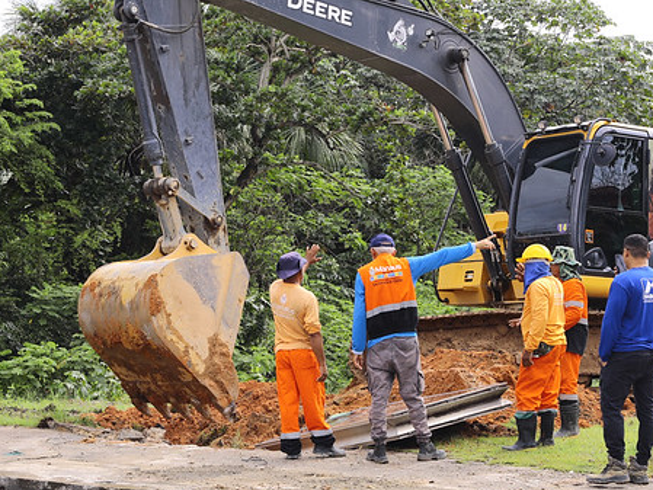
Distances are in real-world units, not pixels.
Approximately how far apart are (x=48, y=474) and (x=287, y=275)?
269 centimetres

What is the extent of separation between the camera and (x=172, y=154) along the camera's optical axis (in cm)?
1111

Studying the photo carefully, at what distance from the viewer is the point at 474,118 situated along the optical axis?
14.4 m

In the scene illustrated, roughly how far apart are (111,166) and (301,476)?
19.3 m

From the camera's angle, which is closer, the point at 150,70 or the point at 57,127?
the point at 150,70

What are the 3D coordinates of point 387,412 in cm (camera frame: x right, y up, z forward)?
(56, -153, 1081)

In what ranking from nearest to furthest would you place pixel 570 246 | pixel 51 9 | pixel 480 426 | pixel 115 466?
pixel 115 466 < pixel 480 426 < pixel 570 246 < pixel 51 9

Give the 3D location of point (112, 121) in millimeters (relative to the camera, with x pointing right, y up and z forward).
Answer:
(-4941, 2857, 27136)

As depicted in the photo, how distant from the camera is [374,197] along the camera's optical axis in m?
23.5

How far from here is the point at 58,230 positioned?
26881 millimetres

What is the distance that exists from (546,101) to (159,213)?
17.4 metres

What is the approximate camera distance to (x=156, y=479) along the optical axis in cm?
900

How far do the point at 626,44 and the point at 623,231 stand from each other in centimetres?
1426

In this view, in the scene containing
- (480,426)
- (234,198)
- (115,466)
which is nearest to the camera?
(115,466)

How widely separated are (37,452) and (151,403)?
1.12 m

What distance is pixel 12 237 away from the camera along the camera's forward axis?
26.5m

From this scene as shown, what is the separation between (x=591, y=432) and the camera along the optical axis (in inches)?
467

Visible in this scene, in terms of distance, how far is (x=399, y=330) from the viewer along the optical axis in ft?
32.9

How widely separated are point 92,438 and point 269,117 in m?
11.4

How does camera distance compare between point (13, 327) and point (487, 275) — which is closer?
point (487, 275)

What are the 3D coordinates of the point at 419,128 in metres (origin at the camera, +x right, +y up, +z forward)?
(1.80, 2.25, 22.84)

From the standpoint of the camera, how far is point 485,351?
14913mm
